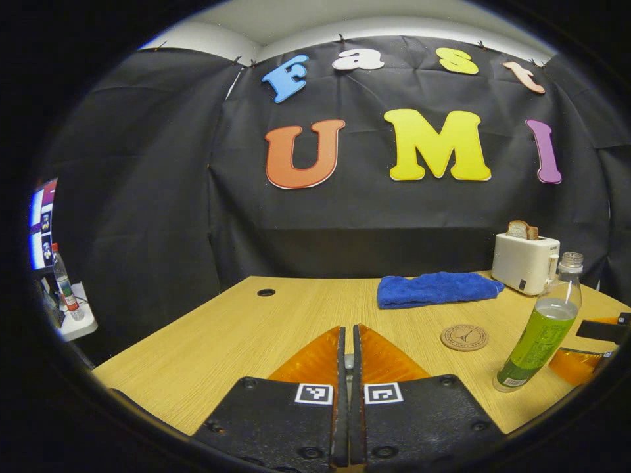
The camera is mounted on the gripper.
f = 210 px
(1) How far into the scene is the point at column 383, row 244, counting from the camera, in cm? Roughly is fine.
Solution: ~62 cm
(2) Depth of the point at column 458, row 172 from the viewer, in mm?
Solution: ~521 mm
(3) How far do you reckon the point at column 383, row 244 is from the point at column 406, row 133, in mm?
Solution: ~438 mm
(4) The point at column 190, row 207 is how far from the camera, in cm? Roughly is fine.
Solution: ~74 cm
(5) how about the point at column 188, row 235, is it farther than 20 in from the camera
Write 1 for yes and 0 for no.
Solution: 1
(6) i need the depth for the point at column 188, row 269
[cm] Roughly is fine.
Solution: ~72 cm
